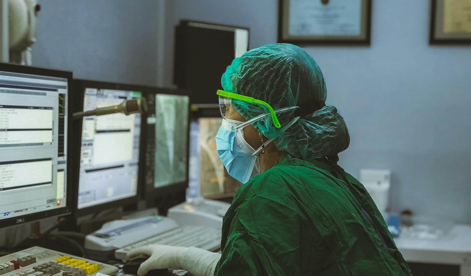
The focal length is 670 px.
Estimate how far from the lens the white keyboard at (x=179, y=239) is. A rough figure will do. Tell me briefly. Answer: 6 ft from the camera.
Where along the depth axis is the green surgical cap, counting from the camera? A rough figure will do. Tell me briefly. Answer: Roughly 5 ft from the viewpoint.
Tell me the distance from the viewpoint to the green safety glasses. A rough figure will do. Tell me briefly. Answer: It's 5 ft away.
